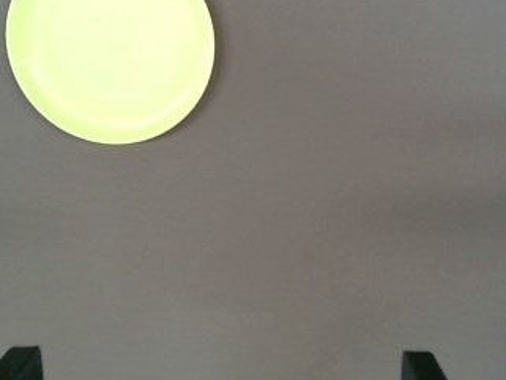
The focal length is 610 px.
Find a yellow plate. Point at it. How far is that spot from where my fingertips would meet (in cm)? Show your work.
Where the fingertips would meet: at (228, 366), depth ≈ 16.4 cm
Yellow plate: at (109, 24), depth ≈ 55.4 cm
Ahead = object depth - fingertip depth = 55.4 - 16.4 = 39.0 cm
Right of the fingertips ≈ -13.4 cm
Down from the fingertips ≈ -16.9 cm
Distance = √(ahead² + right² + down²) = √(39.0² + (-13.4)² + (-16.9)²) = 44.6 cm
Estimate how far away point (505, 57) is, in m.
0.573
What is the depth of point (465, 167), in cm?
60.1
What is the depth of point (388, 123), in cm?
58.8
